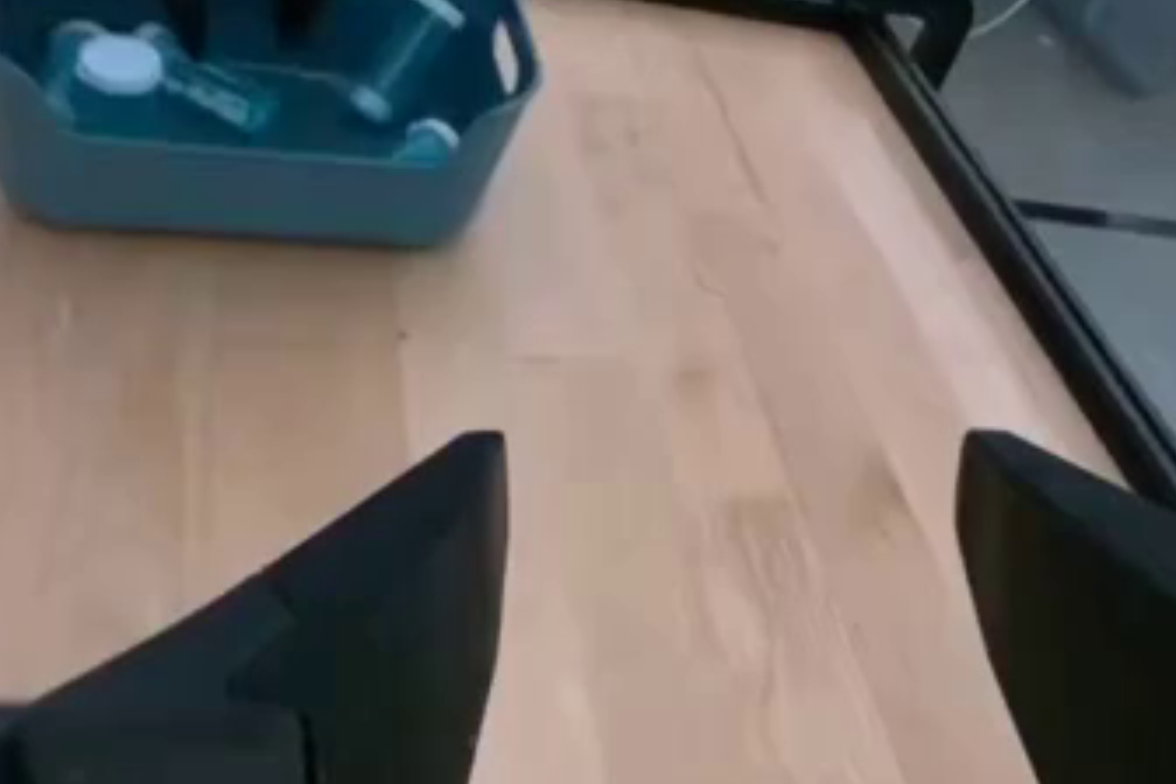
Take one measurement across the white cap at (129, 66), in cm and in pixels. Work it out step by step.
True size ≈ 2.9 cm
Edge pixels: (75, 66), (162, 66)
Size in pixels = 162 − 75 = 87 px
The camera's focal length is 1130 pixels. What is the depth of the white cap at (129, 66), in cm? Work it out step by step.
Depth = focal length × true size ÷ size in pixels = 1130 × 2.9 ÷ 87 = 37.7 cm
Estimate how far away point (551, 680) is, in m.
0.33
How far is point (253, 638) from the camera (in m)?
0.07
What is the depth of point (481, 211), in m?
0.49
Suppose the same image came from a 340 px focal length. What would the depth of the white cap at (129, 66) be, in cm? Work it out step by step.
Depth = focal length × true size ÷ size in pixels = 340 × 2.9 ÷ 87 = 11.3 cm
